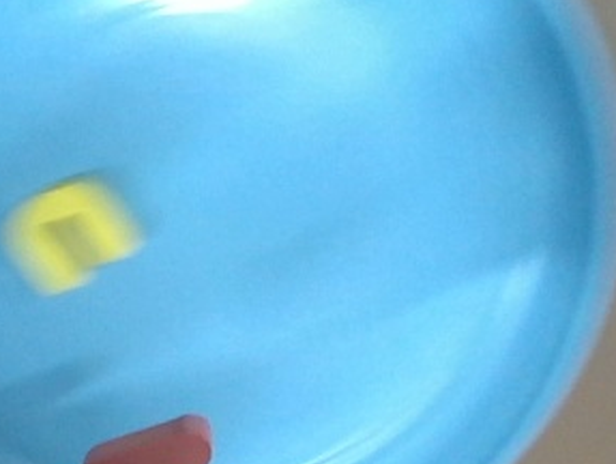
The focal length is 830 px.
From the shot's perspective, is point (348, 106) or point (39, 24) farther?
point (348, 106)

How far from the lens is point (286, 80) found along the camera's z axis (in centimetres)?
20.7

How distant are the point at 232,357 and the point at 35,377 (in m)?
0.053

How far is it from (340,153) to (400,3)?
40mm

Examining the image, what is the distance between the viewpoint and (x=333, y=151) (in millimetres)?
215

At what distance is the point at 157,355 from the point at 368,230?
65mm

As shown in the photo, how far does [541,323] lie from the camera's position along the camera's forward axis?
0.752 ft

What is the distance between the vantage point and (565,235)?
22.2 cm

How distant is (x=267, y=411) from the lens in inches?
9.13

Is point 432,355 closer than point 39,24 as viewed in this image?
No

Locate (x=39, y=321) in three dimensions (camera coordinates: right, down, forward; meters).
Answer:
(-0.069, 0.023, 0.208)

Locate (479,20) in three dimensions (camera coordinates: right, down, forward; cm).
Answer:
(4.1, -5.1, 20.6)

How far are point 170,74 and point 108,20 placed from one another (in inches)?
0.77

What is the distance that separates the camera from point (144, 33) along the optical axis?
194 millimetres

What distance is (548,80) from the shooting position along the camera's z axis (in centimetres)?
20.8

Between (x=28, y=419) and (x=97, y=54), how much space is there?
97 millimetres

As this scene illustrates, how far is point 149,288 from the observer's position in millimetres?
214

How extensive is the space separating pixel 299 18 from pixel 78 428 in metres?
0.122

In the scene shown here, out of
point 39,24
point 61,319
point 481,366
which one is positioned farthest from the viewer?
point 481,366

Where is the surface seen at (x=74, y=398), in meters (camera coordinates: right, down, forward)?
(-0.063, 0.044, 0.216)

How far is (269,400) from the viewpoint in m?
0.231

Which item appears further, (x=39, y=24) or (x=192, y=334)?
(x=192, y=334)

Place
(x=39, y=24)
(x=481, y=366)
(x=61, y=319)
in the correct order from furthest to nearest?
(x=481, y=366)
(x=61, y=319)
(x=39, y=24)
